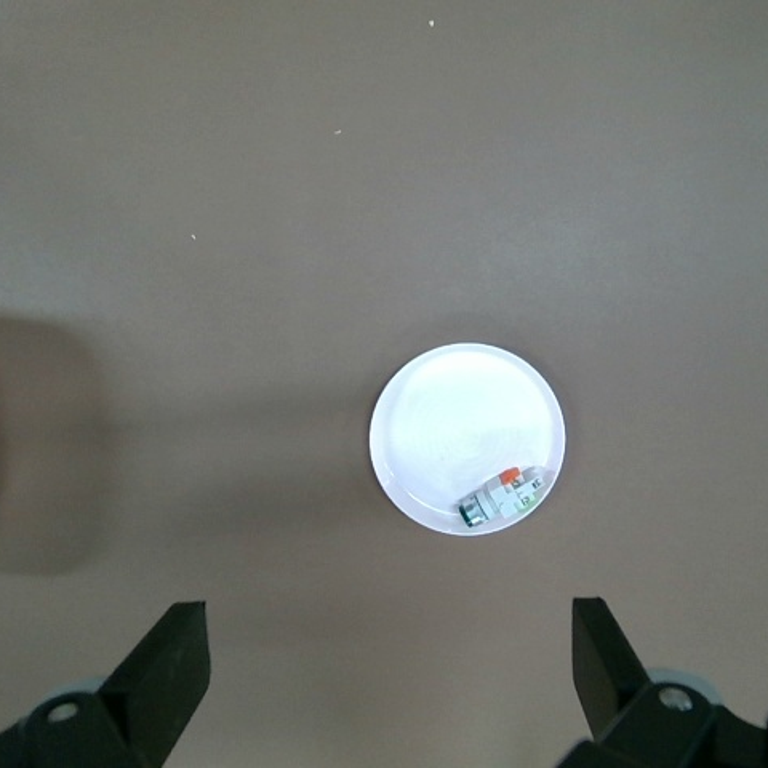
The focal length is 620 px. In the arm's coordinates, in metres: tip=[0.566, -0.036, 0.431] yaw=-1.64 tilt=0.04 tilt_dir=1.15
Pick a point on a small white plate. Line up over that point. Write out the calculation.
Small white plate: pixel (468, 412)
Going straight down, the gripper lands at: (431, 402)
Error right in the picture ≈ 0.036 m
Error up in the picture ≈ -0.010 m
Picture right, in the arm's axes = (cos(yaw), sin(yaw)) = (cos(-1.64), sin(-1.64)) = (-0.069, -0.998)
Picture up, in the arm's axes = (-sin(yaw), cos(yaw)) = (0.998, -0.069)
Move = error right × picture right + error up × picture up = 0.036 × (-0.069, -0.998) + (-0.010) × (0.998, -0.069) = (-0.012, -0.035) m
Goal = tip + move = (0.566, -0.036) + (-0.012, -0.035) = (0.554, -0.071) m
Distance to move = √((-0.012)² + (-0.035)²) = 0.037 m
Lined up already (within 0.02 m)? 0.037 ≥ 0.02, so no
